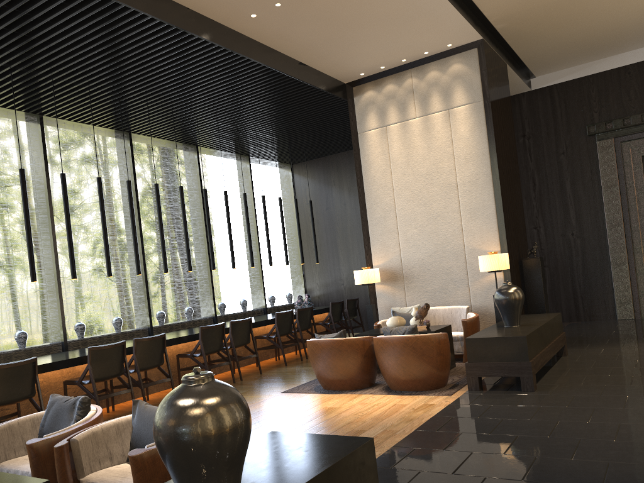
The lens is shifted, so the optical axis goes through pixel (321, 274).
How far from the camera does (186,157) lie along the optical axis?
10.1m

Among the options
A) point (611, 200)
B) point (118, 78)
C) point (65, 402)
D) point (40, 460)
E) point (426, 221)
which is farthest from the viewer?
point (611, 200)

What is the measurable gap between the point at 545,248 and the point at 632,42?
3.52 meters

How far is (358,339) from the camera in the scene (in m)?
6.00

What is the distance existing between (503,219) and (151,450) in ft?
19.5

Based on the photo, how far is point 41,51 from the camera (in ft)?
19.4

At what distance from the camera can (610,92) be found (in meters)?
9.29

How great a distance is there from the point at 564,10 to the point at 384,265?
4145mm

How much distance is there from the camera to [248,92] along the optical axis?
25.3 feet

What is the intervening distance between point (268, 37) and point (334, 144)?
477 cm

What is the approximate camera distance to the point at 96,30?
18.3 ft

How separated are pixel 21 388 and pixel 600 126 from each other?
9.22 metres

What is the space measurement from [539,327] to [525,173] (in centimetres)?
522

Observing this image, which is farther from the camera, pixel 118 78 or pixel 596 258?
pixel 596 258

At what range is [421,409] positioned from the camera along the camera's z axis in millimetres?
4945

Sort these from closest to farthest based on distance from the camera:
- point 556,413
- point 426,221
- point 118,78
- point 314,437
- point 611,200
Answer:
point 314,437
point 556,413
point 118,78
point 426,221
point 611,200

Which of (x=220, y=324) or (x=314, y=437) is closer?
(x=314, y=437)

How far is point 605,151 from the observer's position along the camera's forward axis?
935cm

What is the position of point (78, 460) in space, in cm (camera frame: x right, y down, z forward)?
(-130, 99, 297)

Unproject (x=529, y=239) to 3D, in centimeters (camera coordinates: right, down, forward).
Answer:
(376, -63, 1010)

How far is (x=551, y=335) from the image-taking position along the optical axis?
20.0 feet

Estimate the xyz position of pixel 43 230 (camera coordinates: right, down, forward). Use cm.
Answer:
(-389, -61, 777)

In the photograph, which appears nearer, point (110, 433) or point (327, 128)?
point (110, 433)
